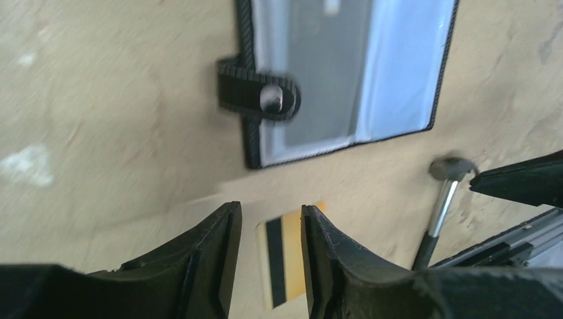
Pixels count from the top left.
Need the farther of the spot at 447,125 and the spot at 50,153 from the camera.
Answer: The spot at 447,125
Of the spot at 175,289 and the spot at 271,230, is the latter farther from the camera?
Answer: Yes
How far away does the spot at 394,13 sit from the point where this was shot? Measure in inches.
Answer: 6.5 inches
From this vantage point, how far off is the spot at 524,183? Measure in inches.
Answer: 7.0 inches
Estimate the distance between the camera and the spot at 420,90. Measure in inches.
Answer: 7.9 inches
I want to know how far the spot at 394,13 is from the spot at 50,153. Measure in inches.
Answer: 7.4 inches
